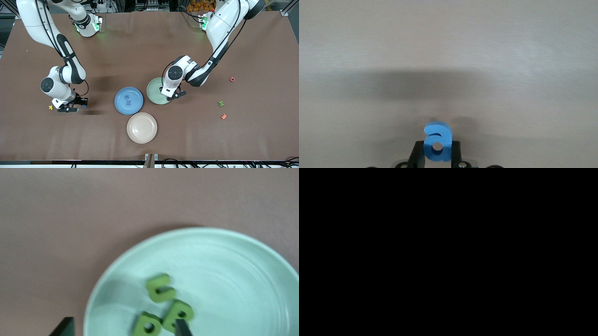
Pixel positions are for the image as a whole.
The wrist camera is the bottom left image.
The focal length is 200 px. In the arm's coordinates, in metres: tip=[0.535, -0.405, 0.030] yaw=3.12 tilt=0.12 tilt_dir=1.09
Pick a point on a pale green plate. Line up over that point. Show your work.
Pale green plate: pixel (237, 283)
Where the gripper would land: (128, 313)
Gap right in the image ~ 0.101 m
Gap up in the image ~ 0.031 m
Image right, in the arm's axes = (cos(yaw), sin(yaw)) = (cos(3.12), sin(3.12)) = (-1.000, 0.022)
Image up, in the arm's axes = (-sin(yaw), cos(yaw)) = (-0.022, -1.000)
Move = gap right * image right + gap up * image up = 0.101 * (-1.000, 0.022) + 0.031 * (-0.022, -1.000) = (-0.102, -0.029) m
New position = tip + move = (0.535, -0.405) + (-0.102, -0.029) = (0.433, -0.434) m
Distance to move = sqrt((-0.102)**2 + (-0.029)**2) = 0.106 m
Lined up before the move (within 0.02 m)? 0.106 >= 0.02, so no
